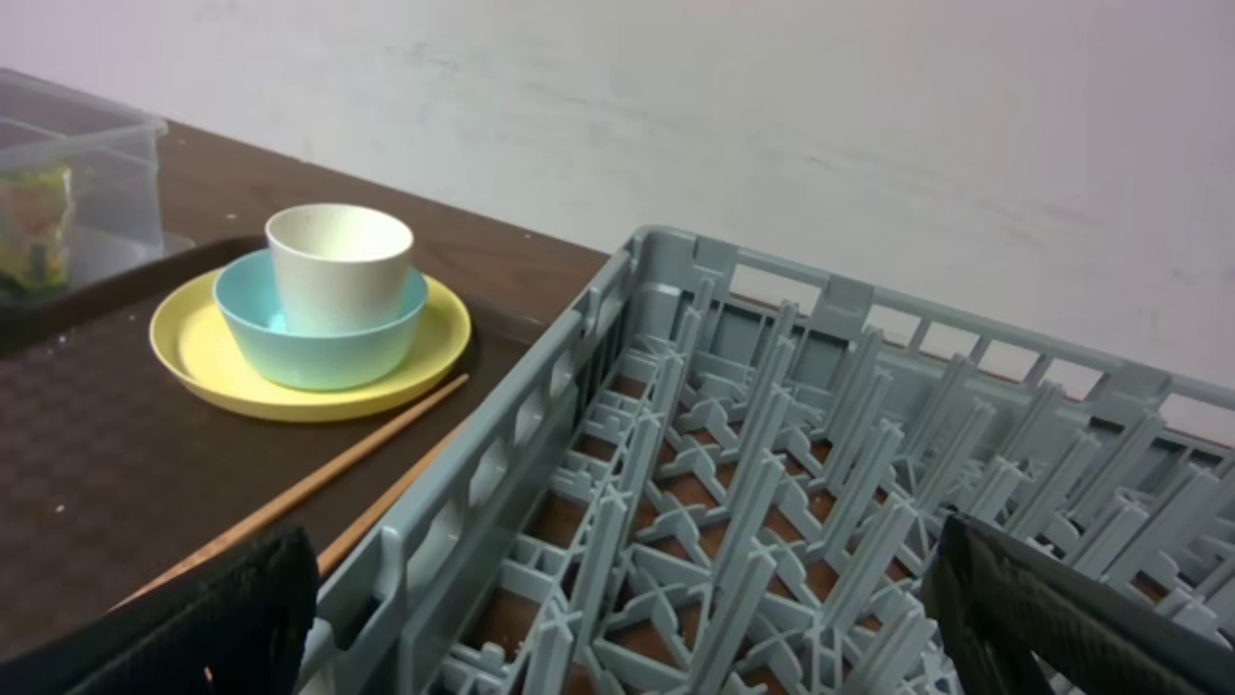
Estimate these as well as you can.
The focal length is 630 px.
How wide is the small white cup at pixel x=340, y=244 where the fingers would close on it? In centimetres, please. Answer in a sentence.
My estimate is 7.0 centimetres.

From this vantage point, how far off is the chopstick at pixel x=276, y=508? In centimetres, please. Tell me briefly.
Around 28.7 centimetres.

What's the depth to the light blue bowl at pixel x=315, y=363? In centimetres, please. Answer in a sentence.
It's roughly 34.5 centimetres from the lens.

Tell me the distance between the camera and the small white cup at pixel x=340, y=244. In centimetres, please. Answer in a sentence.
The depth is 36.9 centimetres.

